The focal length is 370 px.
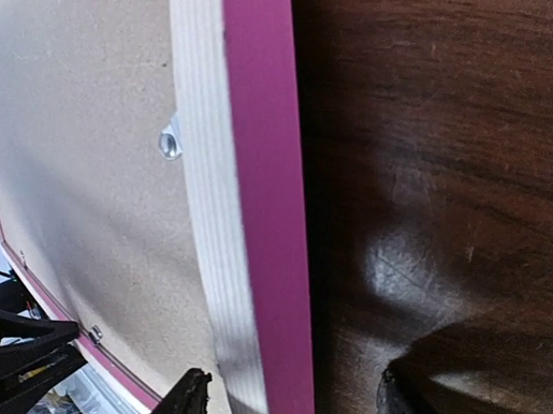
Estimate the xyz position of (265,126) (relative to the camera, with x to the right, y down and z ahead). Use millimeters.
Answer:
(-2, -15, 66)

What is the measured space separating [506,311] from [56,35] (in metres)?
0.194

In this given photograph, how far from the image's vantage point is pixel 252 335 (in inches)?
2.96

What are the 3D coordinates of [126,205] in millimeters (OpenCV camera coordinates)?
(-55, 0, 126)

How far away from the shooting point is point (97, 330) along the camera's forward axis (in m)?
0.194

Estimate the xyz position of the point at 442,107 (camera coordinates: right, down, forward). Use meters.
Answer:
(0.031, -0.018, 0.062)

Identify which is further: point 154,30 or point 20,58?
point 20,58

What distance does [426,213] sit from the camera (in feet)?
0.232

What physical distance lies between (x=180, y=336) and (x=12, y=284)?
0.570 metres

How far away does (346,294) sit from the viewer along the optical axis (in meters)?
0.091

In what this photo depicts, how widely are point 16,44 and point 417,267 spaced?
0.813ft

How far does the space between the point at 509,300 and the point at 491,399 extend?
0.031 m

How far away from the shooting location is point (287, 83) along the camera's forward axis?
67 mm

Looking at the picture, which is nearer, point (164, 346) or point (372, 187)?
point (372, 187)

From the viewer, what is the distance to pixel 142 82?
101 mm

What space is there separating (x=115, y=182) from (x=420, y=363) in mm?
117

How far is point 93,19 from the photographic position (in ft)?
0.362

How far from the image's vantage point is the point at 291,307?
0.261 feet

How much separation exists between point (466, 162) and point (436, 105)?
12 mm

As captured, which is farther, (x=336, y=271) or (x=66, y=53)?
(x=66, y=53)

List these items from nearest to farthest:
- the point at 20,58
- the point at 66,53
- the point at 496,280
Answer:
the point at 496,280, the point at 66,53, the point at 20,58

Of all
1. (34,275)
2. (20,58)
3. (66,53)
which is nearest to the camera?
(66,53)

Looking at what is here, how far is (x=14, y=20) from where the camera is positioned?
0.171m
